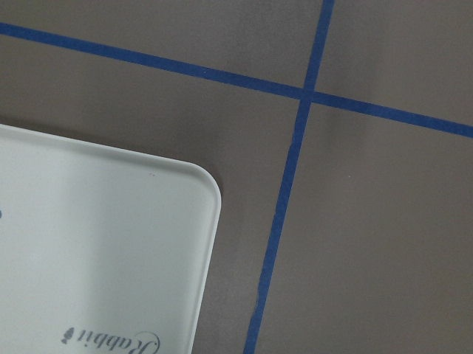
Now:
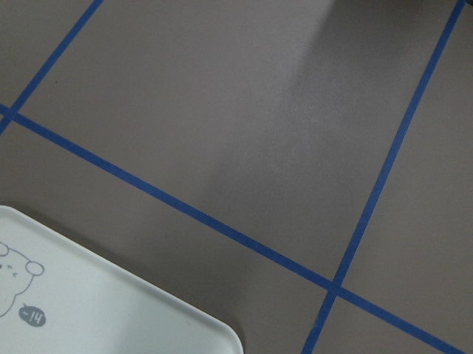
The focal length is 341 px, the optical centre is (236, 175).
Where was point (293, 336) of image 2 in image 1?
[270, 158]
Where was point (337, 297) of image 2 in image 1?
[312, 104]
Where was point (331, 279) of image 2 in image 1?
[301, 87]
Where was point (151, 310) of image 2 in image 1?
[109, 172]
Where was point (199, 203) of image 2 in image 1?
[124, 40]
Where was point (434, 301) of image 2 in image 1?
[426, 78]
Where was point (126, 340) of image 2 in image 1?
[92, 208]
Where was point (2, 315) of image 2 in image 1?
out of view
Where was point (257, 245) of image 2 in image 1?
[206, 71]
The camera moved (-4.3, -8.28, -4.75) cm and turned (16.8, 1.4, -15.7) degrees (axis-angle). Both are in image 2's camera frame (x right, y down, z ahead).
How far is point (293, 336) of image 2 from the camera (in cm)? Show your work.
Match in image 1: (270, 158)
Lens distortion: small
Without the rotation = (270, 158) rotated by (-16.8, -1.4, 15.7) degrees = (252, 267)
Parallax in y = 267 - 336 = -69 px
Pixels from centre = 267 - 175 = 92 px
Depth = (focal length * move down - pixels from centre * move ahead) / parallax = (341 * (-8.28) - 92 * (-4.75)) / (-69) = (-2823.48 - (-437)) / (-69) = -2386.48 / (-69) = 34.6 cm
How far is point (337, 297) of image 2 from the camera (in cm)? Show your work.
Match in image 1: (312, 104)
Lens distortion: small
Without the rotation = (312, 104) rotated by (-16.8, -1.4, 15.7) degrees = (305, 226)
Parallax in y = 226 - 297 = -71 px
Pixels from centre = 226 - 175 = 51 px
Depth = (focal length * move down - pixels from centre * move ahead) / parallax = (341 * (-8.28) - 51 * (-4.75)) / (-71) = (-2823.48 - (-242.25)) / (-71) = -2581.23 / (-71) = 36.4 cm
